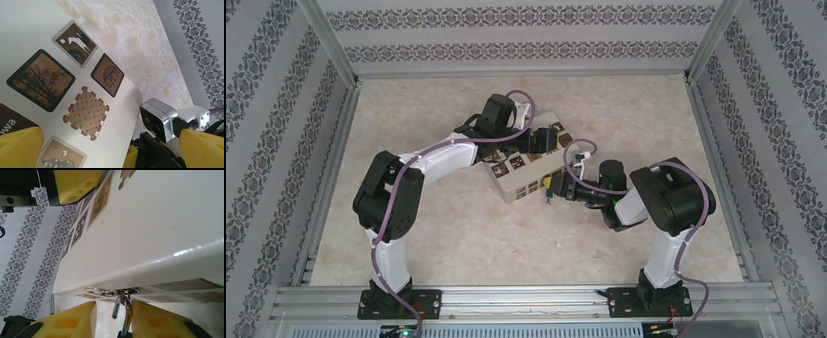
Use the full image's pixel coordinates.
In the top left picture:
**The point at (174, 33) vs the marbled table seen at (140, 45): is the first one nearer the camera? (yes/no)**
no

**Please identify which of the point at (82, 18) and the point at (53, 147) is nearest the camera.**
Pretty sure it's the point at (53, 147).

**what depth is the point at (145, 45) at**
Maybe 39.2 cm.

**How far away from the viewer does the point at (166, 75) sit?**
About 43.6 cm.

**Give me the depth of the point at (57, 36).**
Approximately 12.9 cm.

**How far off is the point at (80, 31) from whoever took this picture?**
I'd estimate 14.9 cm.

